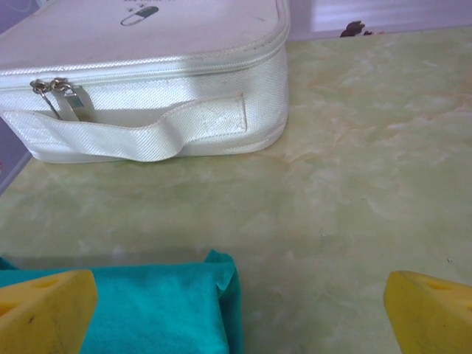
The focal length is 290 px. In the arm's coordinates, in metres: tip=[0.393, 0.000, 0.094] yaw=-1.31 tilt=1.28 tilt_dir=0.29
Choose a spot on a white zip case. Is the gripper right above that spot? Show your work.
White zip case: at (147, 81)
Where the gripper would land: (256, 338)
Gap right in the image ≈ -0.063 m
Gap up in the image ≈ 0.134 m
Image right, in the arm's axes = (cos(yaw), sin(yaw)) = (cos(-1.31), sin(-1.31)) = (0.258, -0.966)
Image up, in the arm's axes = (-sin(yaw), cos(yaw)) = (0.966, 0.258)
Move = gap right × image right + gap up × image up = -0.063 × (0.258, -0.966) + 0.134 × (0.966, 0.258) = (0.113, 0.095) m
Goal = tip + move = (0.393, 0.000) + (0.113, 0.095) = (0.506, 0.095) m
Distance to move = √(0.113² + 0.095²) = 0.148 m
Lined up (within 0.02 m)? 0.148 ≥ 0.02, so no
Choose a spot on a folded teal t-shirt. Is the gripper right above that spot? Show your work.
Folded teal t-shirt: at (158, 313)
Where the gripper would land: (256, 338)
Gap right in the image ≈ -0.044 m
Gap up in the image ≈ 0.002 m
Image right, in the arm's axes = (cos(yaw), sin(yaw)) = (cos(-1.31), sin(-1.31)) = (0.258, -0.966)
Image up, in the arm's axes = (-sin(yaw), cos(yaw)) = (0.966, 0.258)
Move = gap right × image right + gap up × image up = -0.044 × (0.258, -0.966) + 0.002 × (0.966, 0.258) = (-0.009, 0.043) m
Goal = tip + move = (0.393, 0.000) + (-0.009, 0.043) = (0.384, 0.043) m
Distance to move = √((-0.009)² + 0.043²) = 0.044 m
Lined up (within 0.02 m)? 0.044 ≥ 0.02, so no
